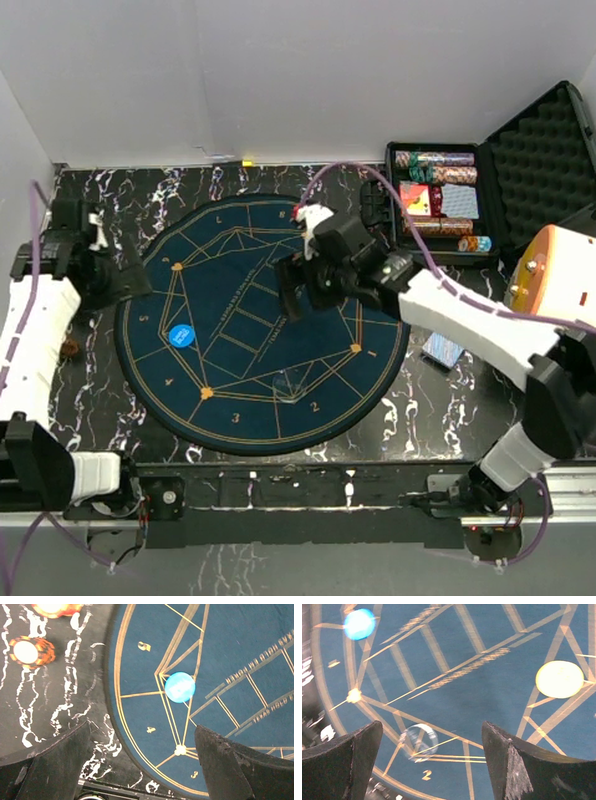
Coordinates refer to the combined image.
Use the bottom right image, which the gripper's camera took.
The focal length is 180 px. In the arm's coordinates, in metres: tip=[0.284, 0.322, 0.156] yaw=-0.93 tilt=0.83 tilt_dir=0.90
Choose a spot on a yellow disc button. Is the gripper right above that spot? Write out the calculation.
Yellow disc button: at (559, 679)
Where the gripper would land: (457, 707)
Gap right in the picture ≈ 0.142 m
Gap up in the picture ≈ 0.043 m
Picture right, in the arm's axes = (cos(yaw), sin(yaw)) = (cos(-0.93), sin(-0.93)) = (0.598, -0.802)
Picture up, in the arm's axes = (-sin(yaw), cos(yaw)) = (0.802, 0.598)
Move = gap right · picture right + gap up · picture up = 0.142 · (0.598, -0.802) + 0.043 · (0.802, 0.598) = (0.119, -0.088) m
New position = tip + move = (0.284, 0.322) + (0.119, -0.088) = (0.403, 0.234) m
Distance to move = √(0.119² + (-0.088)²) = 0.148 m
Lined up (within 0.02 m)? 0.148 ≥ 0.02, so no
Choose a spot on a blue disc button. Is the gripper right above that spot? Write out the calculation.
Blue disc button: at (359, 623)
Where the gripper would land: (457, 707)
Gap right in the picture ≈ -0.172 m
Gap up in the picture ≈ 0.144 m
Picture right, in the arm's axes = (cos(yaw), sin(yaw)) = (cos(-0.93), sin(-0.93)) = (0.598, -0.802)
Picture up, in the arm's axes = (-sin(yaw), cos(yaw)) = (0.802, 0.598)
Move = gap right · picture right + gap up · picture up = -0.172 · (0.598, -0.802) + 0.144 · (0.802, 0.598) = (0.013, 0.224) m
New position = tip + move = (0.284, 0.322) + (0.013, 0.224) = (0.297, 0.546) m
Distance to move = √(0.013² + 0.224²) = 0.224 m
Lined up (within 0.02 m)? 0.224 ≥ 0.02, so no
